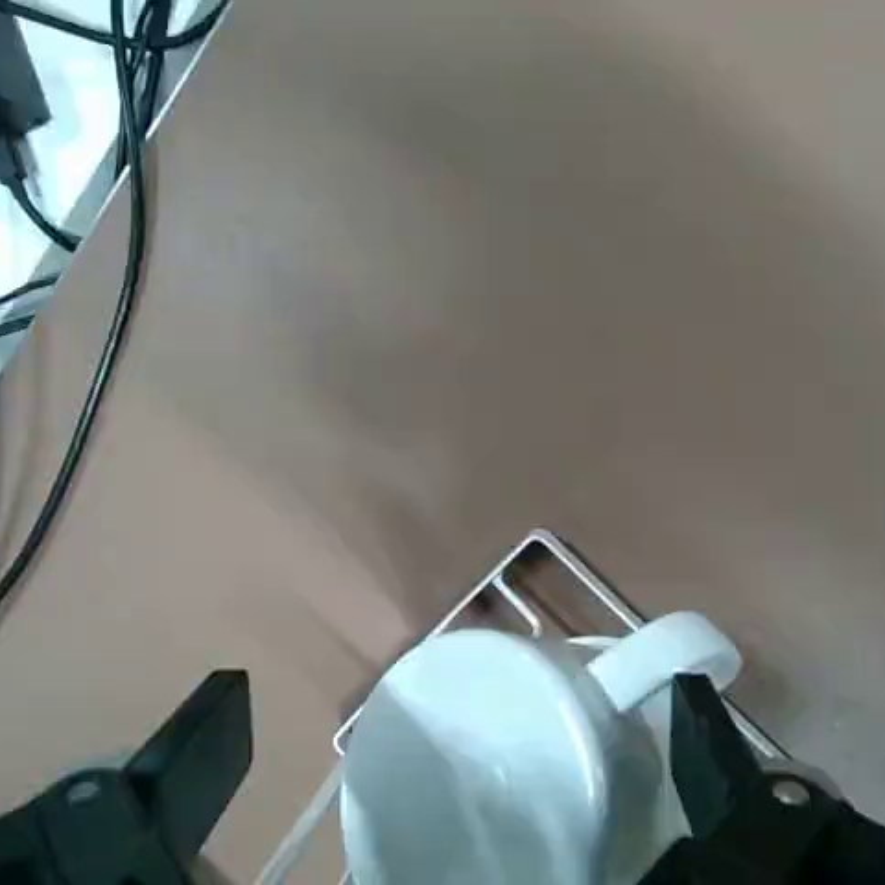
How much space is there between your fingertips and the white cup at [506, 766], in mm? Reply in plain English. Straight-line range from the fingertips to the white cup at [506, 766]: 22 millimeters.
